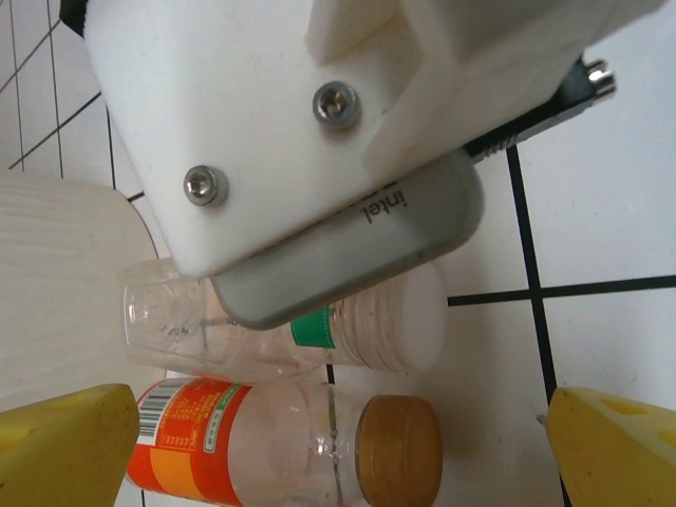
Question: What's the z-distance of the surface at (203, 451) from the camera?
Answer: 0.174 metres.

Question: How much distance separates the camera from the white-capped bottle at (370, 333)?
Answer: The white-capped bottle at (370, 333) sits about 0.140 metres away.

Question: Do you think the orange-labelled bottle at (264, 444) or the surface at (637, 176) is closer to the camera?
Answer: Going with the surface at (637, 176).

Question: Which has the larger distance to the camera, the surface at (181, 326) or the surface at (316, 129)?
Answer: I'd go with the surface at (181, 326).

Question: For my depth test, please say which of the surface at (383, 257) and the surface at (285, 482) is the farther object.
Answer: It would be the surface at (285, 482).

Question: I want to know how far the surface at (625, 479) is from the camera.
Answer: Roughly 0.071 metres.

